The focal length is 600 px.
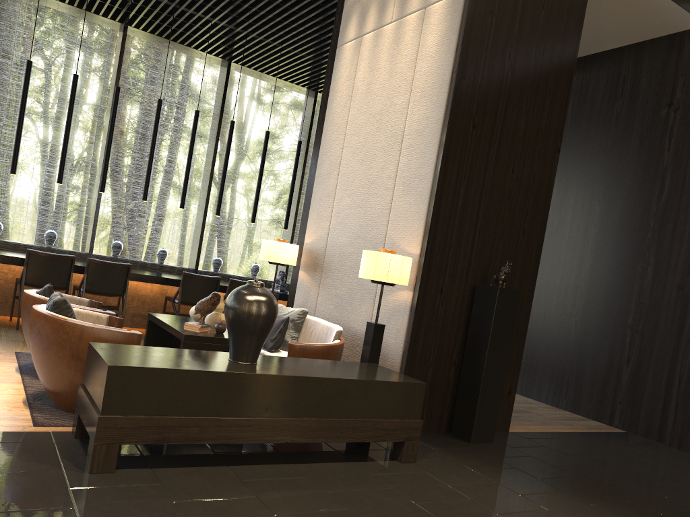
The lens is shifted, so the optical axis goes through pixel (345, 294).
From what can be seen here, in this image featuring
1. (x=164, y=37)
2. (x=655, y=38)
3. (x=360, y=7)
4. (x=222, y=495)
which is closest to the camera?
(x=222, y=495)

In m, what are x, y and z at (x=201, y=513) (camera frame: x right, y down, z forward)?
(-0.61, 0.95, 2.56)

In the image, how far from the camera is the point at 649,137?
6.34m

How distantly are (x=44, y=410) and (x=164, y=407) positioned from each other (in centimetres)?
114

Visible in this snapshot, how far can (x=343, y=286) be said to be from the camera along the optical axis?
543 cm

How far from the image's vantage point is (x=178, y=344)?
5135mm

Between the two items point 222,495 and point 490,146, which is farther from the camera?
point 490,146

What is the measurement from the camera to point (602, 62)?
695cm

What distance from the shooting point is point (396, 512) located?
294 centimetres

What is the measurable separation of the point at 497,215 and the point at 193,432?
300cm

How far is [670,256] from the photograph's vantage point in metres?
5.98

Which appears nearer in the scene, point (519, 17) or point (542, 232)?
point (519, 17)

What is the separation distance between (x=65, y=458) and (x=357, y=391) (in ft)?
5.20

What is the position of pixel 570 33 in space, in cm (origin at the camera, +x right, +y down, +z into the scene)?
(189, -218, 499)

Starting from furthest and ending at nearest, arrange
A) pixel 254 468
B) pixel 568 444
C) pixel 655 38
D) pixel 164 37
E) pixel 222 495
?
pixel 164 37 > pixel 655 38 > pixel 568 444 > pixel 254 468 > pixel 222 495

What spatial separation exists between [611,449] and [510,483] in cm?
194

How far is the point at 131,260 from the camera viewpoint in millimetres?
8556

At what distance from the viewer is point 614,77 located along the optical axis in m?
6.78

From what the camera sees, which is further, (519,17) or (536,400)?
(536,400)

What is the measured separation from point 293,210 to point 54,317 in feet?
21.4

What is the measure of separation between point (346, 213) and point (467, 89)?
159 cm

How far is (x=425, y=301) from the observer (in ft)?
14.8

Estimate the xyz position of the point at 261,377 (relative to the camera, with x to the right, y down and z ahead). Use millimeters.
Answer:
(-446, 448, 3198)
